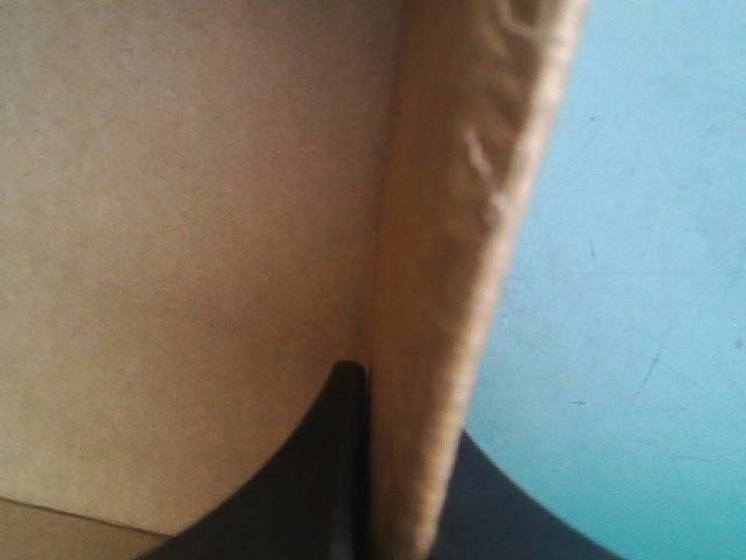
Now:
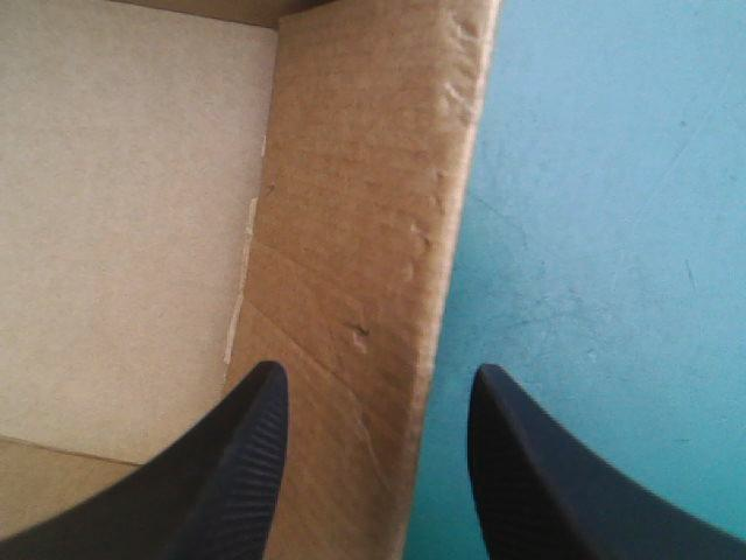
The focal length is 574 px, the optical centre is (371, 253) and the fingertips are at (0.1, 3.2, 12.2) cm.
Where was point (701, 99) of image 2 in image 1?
[609, 100]
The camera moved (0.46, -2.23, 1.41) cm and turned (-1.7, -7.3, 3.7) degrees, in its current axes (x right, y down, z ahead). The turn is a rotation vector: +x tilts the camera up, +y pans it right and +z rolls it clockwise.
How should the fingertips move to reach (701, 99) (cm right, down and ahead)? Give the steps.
Same point in image 1: (609, 100)
Lens distortion: small
Without the rotation = (609, 100) rotated by (1.7, 7.3, -3.7) degrees = (691, 52)
Disparity in y = 52 - 99 = -47 px
Pixels from centre = 52 - 253 = -201 px
Depth = (focal length * move down - pixels from centre * move ahead) / disparity = (574 * (-2.23) - (-201) * 1.41) / (-47) = (-1280.02 - (-283.41)) / (-47) = -996.61 / (-47) = 21.2 cm
Right of the camera: about 12.0 cm
Down from the camera: about -5.6 cm
From the fingertips = (right, down, depth) - fingertips = (12.0, -5.6, 21.2) - (0.1, 3.2, 12.2) = (11.9, -8.8, 9.0) cm
Between the fingers? no
